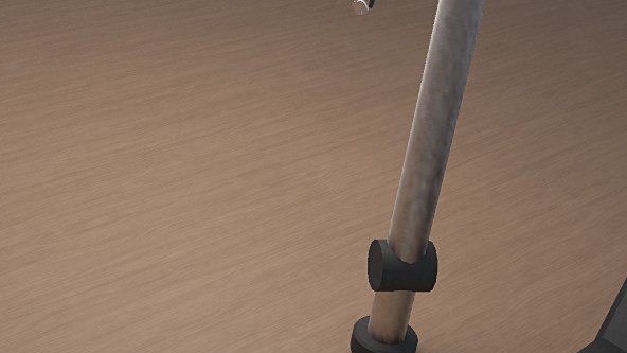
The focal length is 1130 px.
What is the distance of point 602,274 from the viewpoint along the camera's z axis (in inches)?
73.82

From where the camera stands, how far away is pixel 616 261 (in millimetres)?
1917

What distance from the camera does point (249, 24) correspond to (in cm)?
256.0

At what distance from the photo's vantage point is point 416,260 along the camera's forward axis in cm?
149.8

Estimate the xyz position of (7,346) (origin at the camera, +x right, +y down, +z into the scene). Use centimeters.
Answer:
(-40.5, 22.4, 148.5)

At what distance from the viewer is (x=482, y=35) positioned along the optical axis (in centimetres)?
271.9

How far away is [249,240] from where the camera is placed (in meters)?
1.797

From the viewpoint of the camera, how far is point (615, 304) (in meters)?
1.675

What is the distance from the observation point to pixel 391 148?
214.2 centimetres

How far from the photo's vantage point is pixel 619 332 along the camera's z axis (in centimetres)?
166.9
